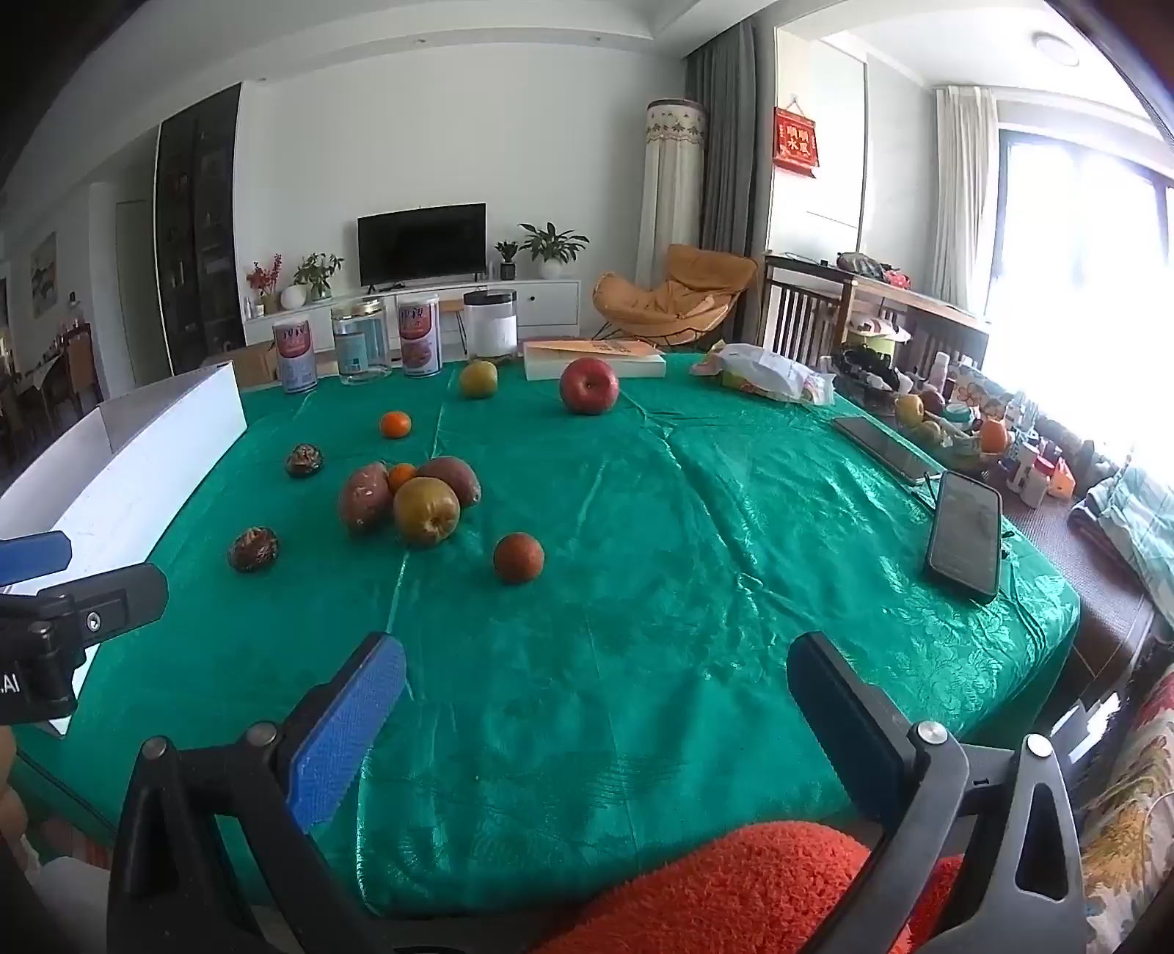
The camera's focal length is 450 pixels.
How wide does the small reddish-brown fruit @ (519, 558) measure? Answer in meters. A rough figure will do. Tell me briefly. Looks like 0.03 m.
Could you tell me whether the red apple would fit into a gap 0.04 m wide? Answer yes or no. no
quick check: the small reddish-brown fruit @ (519, 558) or the red apple closer to cam? Tell me briefly. That's the small reddish-brown fruit.
depth from camera for the phone @ (882, 445)
Answer in meters. A rough figure will do. Tell me briefly. About 0.49 m from the camera.
